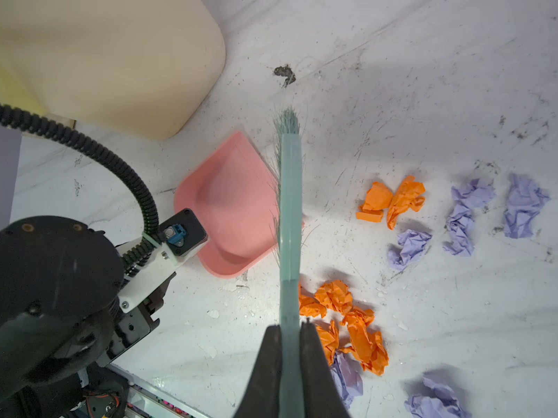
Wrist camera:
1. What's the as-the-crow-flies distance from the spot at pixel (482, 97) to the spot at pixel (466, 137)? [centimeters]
approx. 4.0 centimeters
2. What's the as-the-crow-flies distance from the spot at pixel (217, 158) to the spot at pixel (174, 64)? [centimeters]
approx. 11.0 centimeters
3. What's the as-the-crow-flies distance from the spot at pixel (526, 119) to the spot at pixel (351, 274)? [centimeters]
approx. 22.4 centimeters
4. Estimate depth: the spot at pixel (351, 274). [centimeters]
approx. 26.9 centimeters
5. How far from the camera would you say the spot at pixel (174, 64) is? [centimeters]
approx. 26.8 centimeters
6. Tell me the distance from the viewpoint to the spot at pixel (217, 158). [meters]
approx. 0.325 meters
